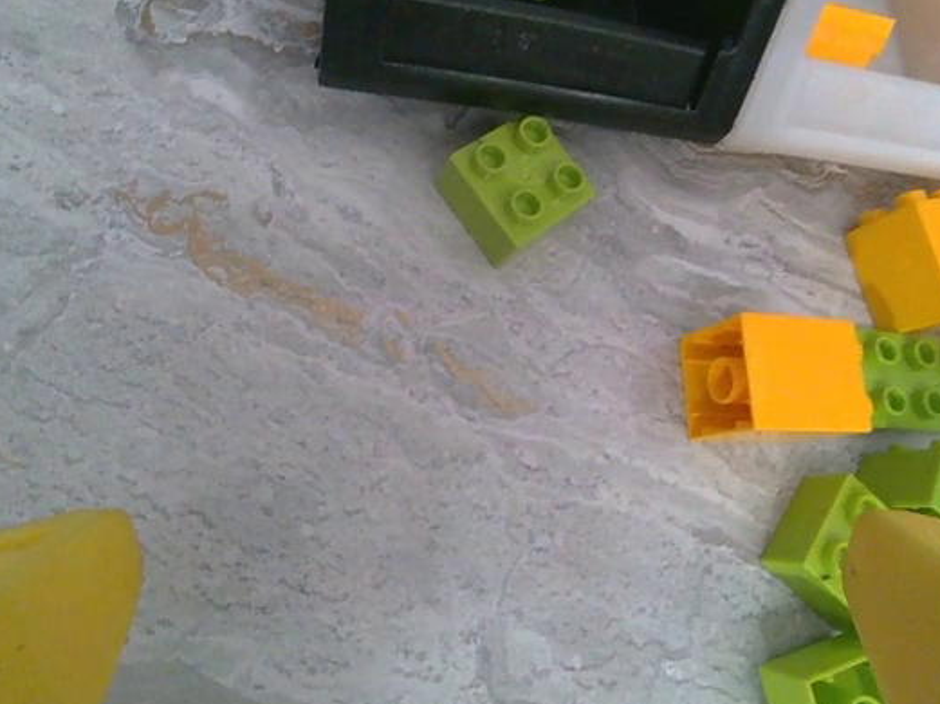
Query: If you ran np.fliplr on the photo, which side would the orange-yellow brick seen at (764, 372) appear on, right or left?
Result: left
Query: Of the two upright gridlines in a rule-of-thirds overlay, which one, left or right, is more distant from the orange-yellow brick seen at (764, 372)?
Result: left
